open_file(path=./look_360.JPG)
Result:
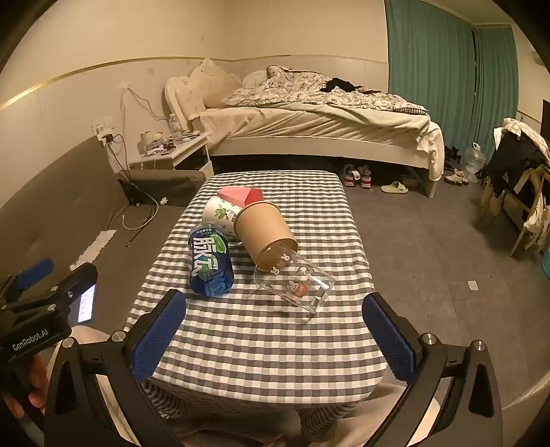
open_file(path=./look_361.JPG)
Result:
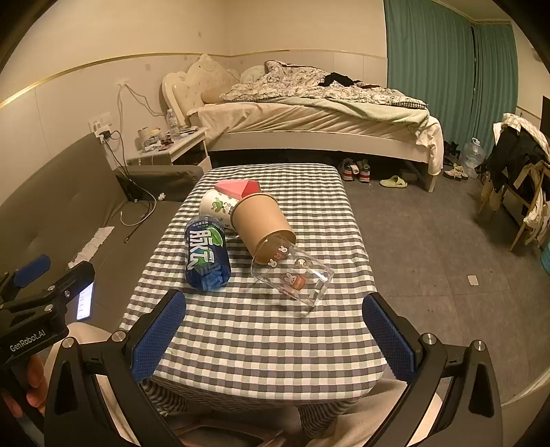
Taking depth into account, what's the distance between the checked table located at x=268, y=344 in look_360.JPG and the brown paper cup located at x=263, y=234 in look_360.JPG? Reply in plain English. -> Straight-line distance, the checked table located at x=268, y=344 in look_360.JPG to the brown paper cup located at x=263, y=234 in look_360.JPG: 6.1 inches.
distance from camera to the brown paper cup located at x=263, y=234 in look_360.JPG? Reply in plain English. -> The brown paper cup located at x=263, y=234 in look_360.JPG sits 12.1 inches from the camera.
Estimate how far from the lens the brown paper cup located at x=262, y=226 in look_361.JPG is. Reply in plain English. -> In camera coordinates, the brown paper cup located at x=262, y=226 in look_361.JPG has a depth of 11.7 inches.
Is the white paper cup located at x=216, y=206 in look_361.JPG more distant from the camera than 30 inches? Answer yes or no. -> no
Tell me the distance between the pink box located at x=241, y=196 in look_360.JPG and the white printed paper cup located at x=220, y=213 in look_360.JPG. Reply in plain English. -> The Euclidean distance from the pink box located at x=241, y=196 in look_360.JPG to the white printed paper cup located at x=220, y=213 in look_360.JPG measures 2.6 inches.
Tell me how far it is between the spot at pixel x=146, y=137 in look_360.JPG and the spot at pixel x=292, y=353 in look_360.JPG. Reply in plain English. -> The distance of the spot at pixel x=146, y=137 in look_360.JPG from the spot at pixel x=292, y=353 in look_360.JPG is about 55.2 inches.
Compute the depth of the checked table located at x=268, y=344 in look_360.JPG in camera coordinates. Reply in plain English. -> The checked table located at x=268, y=344 in look_360.JPG lies at roughly 9.7 inches from the camera.
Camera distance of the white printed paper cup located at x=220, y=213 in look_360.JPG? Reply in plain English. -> The distance from the camera to the white printed paper cup located at x=220, y=213 in look_360.JPG is 14.8 inches.
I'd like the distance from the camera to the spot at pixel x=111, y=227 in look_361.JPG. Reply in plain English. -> From the lens, the spot at pixel x=111, y=227 in look_361.JPG is about 30.5 inches away.
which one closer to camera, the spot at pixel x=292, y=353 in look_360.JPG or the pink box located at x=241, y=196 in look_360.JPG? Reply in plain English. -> Of the two, the spot at pixel x=292, y=353 in look_360.JPG and the pink box located at x=241, y=196 in look_360.JPG, the one nearest the camera is the spot at pixel x=292, y=353 in look_360.JPG.
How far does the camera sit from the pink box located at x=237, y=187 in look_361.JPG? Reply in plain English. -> The pink box located at x=237, y=187 in look_361.JPG lies at roughly 16.4 inches from the camera.
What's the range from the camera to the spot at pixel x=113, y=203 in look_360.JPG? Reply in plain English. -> Relative to the camera, the spot at pixel x=113, y=203 in look_360.JPG sits at a depth of 33.7 inches.
